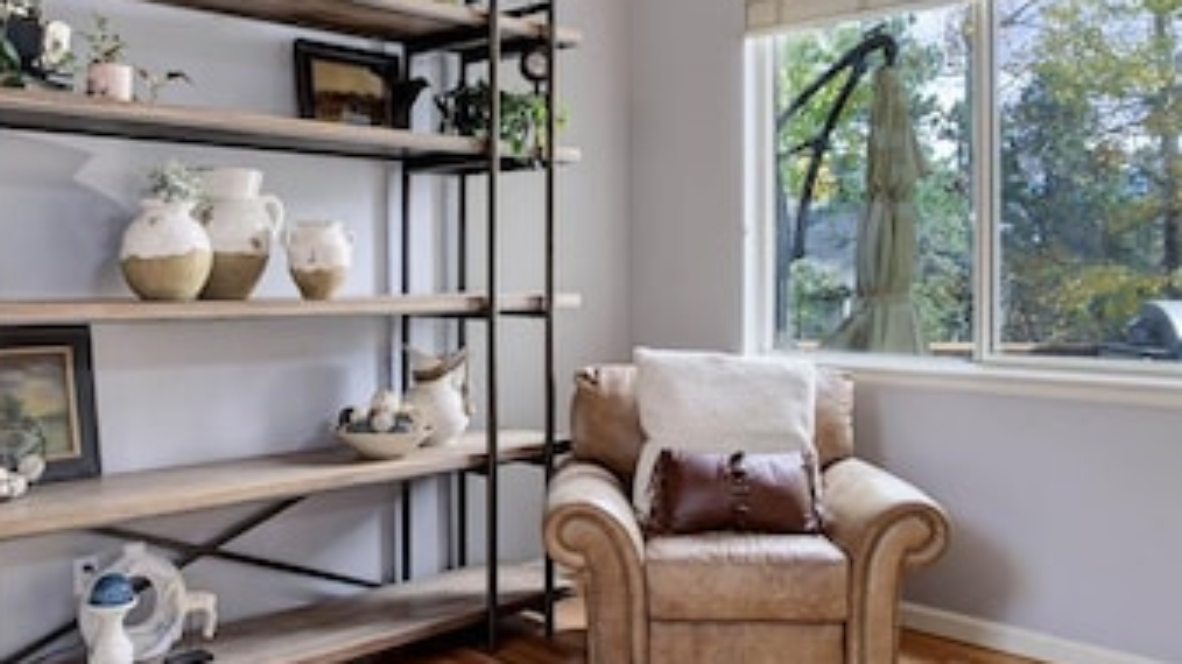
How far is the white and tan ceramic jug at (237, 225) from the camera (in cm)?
290.8
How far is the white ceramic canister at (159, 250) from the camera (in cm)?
274.0
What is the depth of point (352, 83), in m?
3.389
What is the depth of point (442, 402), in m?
3.338
